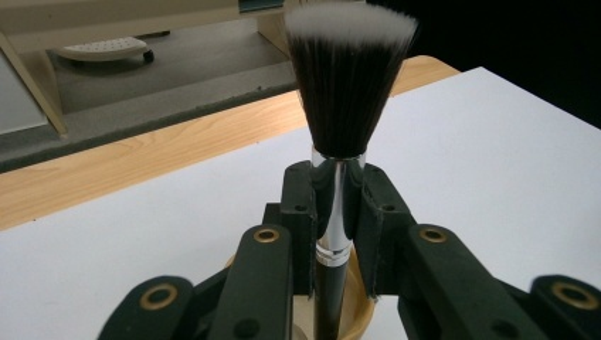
- closest to lens, the point at (176, 129) or the makeup brush near (338, 142): The makeup brush near (338, 142).
- the point at (282, 91) depth value: 154 centimeters.
- measured distance the point at (519, 180) to the point at (176, 129): 38 centimeters.
- distance from camera to the point at (51, 272): 22 centimeters.
- distance between the makeup brush near (338, 142) and the point at (71, 150): 141 centimeters.
